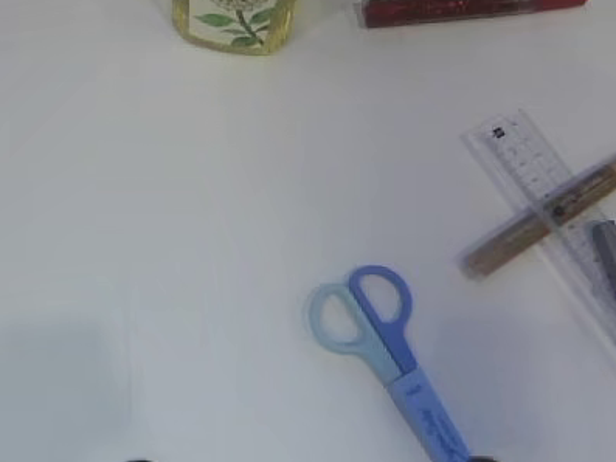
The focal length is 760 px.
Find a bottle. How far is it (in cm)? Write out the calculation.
Pixel: (230, 6)
Edges: (173, 9), (292, 9)
Size in the image = 292 - 173 = 119 px
True size ≈ 5.8 cm
Depth = focal length * true size / size in the image = 760 * 5.8 / 119 = 37.0 cm
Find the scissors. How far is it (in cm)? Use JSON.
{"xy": [379, 344], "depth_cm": 35.5}
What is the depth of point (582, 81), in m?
0.422
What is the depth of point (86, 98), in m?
0.368
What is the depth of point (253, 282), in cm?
35.8
